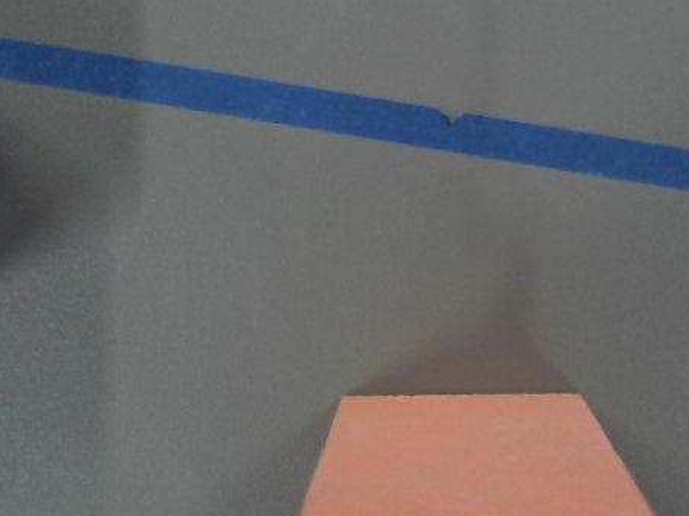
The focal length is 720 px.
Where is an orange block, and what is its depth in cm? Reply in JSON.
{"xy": [472, 472], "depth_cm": 13.8}
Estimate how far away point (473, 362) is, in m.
0.18
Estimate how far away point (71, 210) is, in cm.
17.6
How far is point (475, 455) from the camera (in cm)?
14.5
